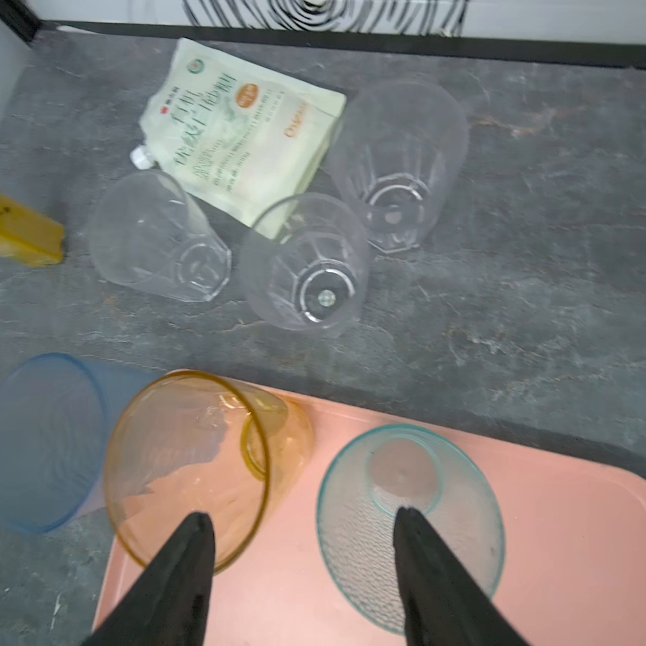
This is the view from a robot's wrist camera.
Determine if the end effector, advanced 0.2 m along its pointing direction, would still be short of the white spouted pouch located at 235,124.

yes

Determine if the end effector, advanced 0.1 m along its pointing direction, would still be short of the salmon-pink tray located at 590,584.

no

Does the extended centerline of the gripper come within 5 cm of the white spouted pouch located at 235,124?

no

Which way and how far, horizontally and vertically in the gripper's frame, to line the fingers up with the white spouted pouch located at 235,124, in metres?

left: 0.059 m, up: 0.088 m

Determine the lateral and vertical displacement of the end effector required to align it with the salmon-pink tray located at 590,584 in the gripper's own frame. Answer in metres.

right: 0.183 m, down: 0.152 m

